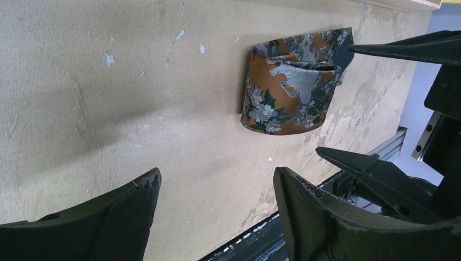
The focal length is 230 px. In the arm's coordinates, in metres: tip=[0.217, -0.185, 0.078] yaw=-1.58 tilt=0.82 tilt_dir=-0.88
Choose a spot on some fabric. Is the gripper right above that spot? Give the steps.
Fabric: pixel (284, 93)
Where the gripper would land: (172, 141)
Offset right in the image ≈ 0.076 m
Offset up in the image ≈ 0.040 m
Image right, in the arm's axes = (cos(yaw), sin(yaw)) = (cos(-1.58), sin(-1.58)) = (-0.009, -1.000)
Image up, in the arm's axes = (-sin(yaw), cos(yaw)) = (1.000, -0.009)
Move = offset right · image right + offset up · image up = 0.076 · (-0.009, -1.000) + 0.040 · (1.000, -0.009) = (0.039, -0.076) m
Goal = tip + move = (0.217, -0.185) + (0.039, -0.076) = (0.256, -0.261) m
Length of the move = √(0.039² + (-0.076)²) = 0.085 m
Lined up (within 0.02 m)? 0.085 ≥ 0.02, so no
